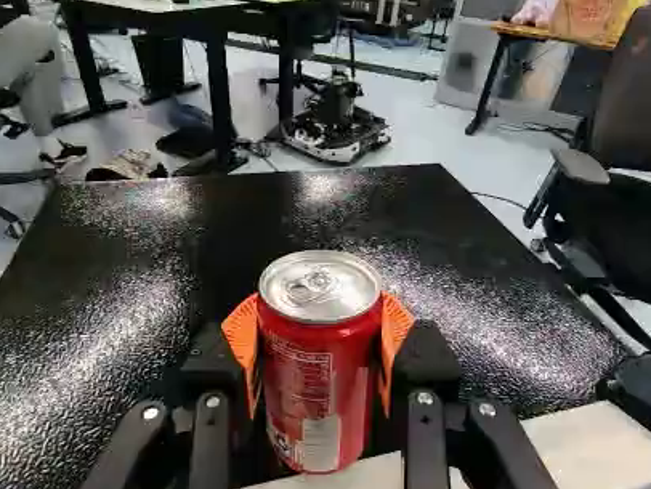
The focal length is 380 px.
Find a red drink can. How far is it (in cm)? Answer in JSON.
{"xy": [318, 380], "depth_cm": 16.5}
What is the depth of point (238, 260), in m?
0.334
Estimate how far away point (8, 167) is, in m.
1.945
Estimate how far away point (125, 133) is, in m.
2.481
